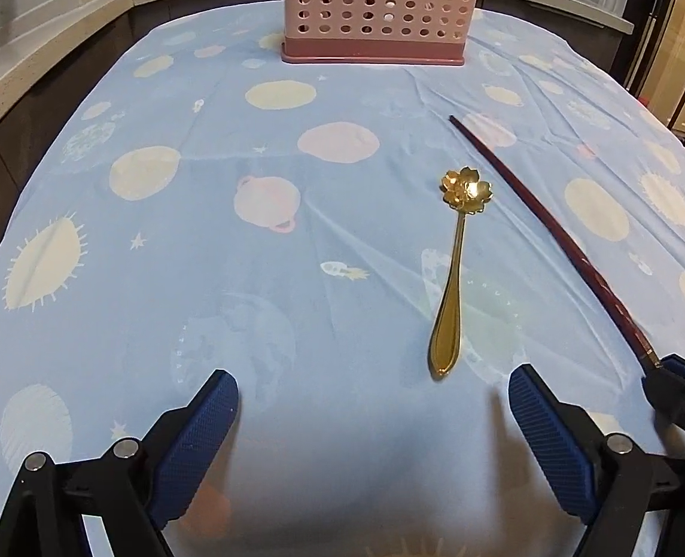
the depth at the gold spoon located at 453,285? It's roughly 16cm from the lens.
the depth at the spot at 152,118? It's roughly 24cm from the lens.
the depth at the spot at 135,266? It's roughly 16cm from the lens.
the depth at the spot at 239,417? It's roughly 12cm from the lens.
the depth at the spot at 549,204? It's roughly 19cm from the lens.
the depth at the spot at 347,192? It's roughly 19cm from the lens.
